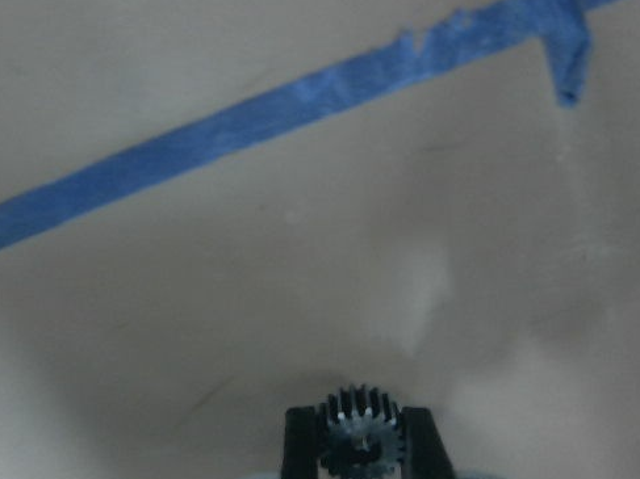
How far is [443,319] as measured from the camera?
0.513 feet

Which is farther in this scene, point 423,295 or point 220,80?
point 423,295

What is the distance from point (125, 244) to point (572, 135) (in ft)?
0.35

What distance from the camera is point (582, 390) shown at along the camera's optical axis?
0.17 metres

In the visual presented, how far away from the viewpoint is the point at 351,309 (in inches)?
6.10

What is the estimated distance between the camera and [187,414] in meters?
0.17

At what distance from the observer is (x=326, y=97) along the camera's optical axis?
0.13 meters

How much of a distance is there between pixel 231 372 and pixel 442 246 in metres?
0.06

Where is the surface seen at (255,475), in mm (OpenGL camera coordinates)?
(-12, -45, -118)

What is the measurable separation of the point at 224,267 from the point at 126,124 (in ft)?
0.13

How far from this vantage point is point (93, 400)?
167 millimetres

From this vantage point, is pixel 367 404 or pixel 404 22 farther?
pixel 367 404

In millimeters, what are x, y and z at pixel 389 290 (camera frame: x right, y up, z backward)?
(17, -13, -153)

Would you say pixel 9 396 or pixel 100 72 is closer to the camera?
pixel 100 72

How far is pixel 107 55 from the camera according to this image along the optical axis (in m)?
0.13

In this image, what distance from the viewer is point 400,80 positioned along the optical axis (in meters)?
0.13

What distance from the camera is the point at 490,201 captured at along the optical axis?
142 mm

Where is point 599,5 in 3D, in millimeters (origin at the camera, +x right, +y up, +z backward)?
(57, 48, -124)

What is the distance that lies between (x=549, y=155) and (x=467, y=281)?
0.118ft

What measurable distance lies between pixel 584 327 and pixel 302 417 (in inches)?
2.96

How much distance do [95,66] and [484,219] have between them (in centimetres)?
9.3
